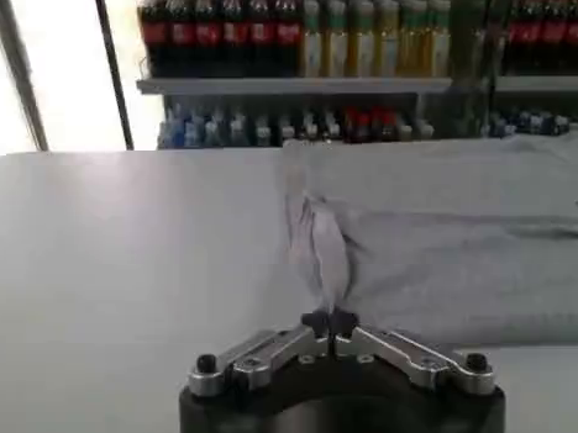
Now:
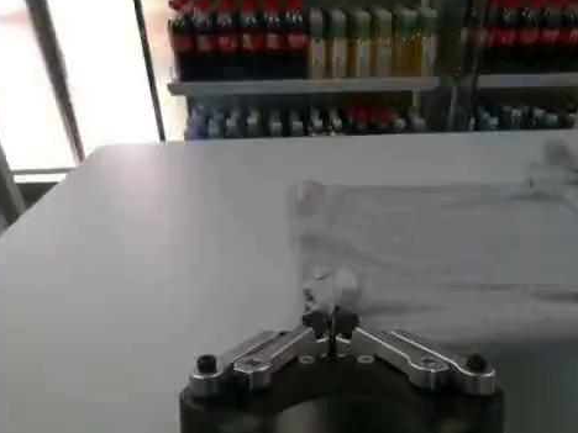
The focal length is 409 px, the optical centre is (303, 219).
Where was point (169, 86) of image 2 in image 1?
[139, 84]
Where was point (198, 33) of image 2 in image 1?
[172, 22]
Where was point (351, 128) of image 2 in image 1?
[350, 136]
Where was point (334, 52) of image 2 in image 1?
[331, 47]
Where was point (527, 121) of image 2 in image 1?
[549, 129]
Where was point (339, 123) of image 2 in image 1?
[335, 130]
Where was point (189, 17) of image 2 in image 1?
[162, 3]
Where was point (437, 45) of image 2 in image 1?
[450, 41]
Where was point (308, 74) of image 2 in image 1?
[301, 72]
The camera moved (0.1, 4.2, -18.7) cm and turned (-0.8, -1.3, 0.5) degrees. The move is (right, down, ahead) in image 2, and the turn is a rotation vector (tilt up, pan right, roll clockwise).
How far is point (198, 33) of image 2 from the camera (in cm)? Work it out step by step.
In image 1: (172, 22)
Lens distortion: small
Without the rotation = (172, 22) rotated by (0.8, 1.3, -0.5) degrees = (180, 17)
Disparity in x = 180 - 198 = -18 px
Pixels from centre = 180 - 303 = -123 px
Depth = (focal length × move right - pixels from centre × move ahead) / disparity = (409 × 0.1 - (-123) × (-18.7)) / (-18) = (40.9 - 2300.1) / (-18) = -2259.2 / (-18) = 125.5 cm
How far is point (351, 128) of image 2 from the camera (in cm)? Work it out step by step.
In image 1: (350, 136)
Lens distortion: small
Without the rotation = (350, 136) rotated by (0.8, 1.3, -0.5) degrees = (359, 129)
Disparity in x = 359 - 351 = 8 px, too small to triangulate
Depth ≈ 142.8 cm
